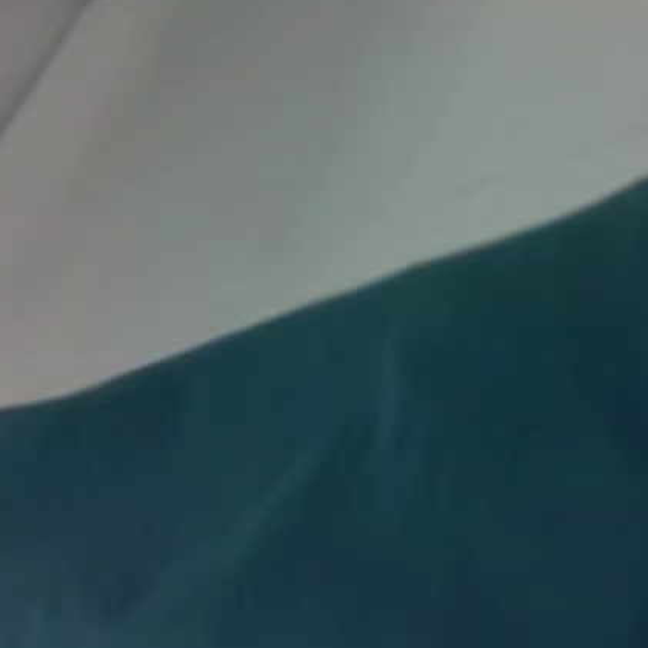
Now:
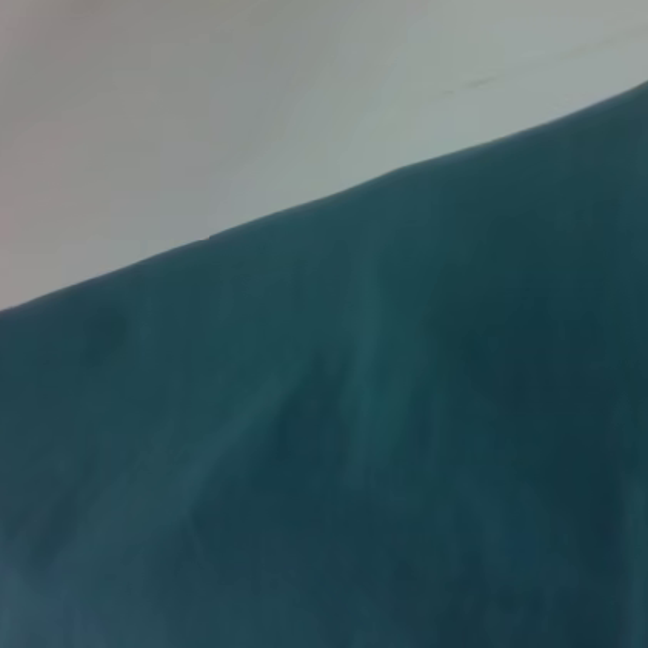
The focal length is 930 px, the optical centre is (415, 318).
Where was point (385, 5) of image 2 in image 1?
[408, 113]
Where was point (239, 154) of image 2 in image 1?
[284, 250]
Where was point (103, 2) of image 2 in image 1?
[163, 106]
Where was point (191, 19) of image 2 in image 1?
[240, 123]
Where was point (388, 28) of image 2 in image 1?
[411, 134]
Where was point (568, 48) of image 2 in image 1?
[564, 155]
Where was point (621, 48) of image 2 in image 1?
[607, 156]
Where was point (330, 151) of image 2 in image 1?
[362, 248]
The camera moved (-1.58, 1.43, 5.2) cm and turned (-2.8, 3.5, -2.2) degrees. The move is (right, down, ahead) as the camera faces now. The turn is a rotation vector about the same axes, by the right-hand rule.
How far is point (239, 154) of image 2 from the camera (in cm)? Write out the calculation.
Same point in image 1: (284, 250)
Lens distortion: small
Without the rotation = (284, 250) rotated by (2.8, -3.5, 2.2) degrees = (228, 197)
Disparity in y = 197 - 154 = 43 px
Pixels from centre = 197 - 318 = -121 px
Depth = (focal length × move down - pixels from centre × move ahead) / disparity = (930 × 1.43 - (-121) × 5.2) / 43 = (1329.9 - (-629.2)) / 43 = 1959.1 / 43 = 45.6 cm
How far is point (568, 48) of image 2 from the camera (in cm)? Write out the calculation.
Same point in image 1: (564, 155)
Lens distortion: small
Without the rotation = (564, 155) rotated by (2.8, -3.5, 2.2) degrees = (514, 114)
Disparity in y = 114 - 48 = 66 px
Pixels from centre = 114 - 318 = -204 px
Depth = (focal length × move down - pixels from centre × move ahead) / disparity = (930 × 1.43 - (-204) × 5.2) / 66 = (1329.9 - (-1060.8)) / 66 = 2390.7 / 66 = 36.2 cm
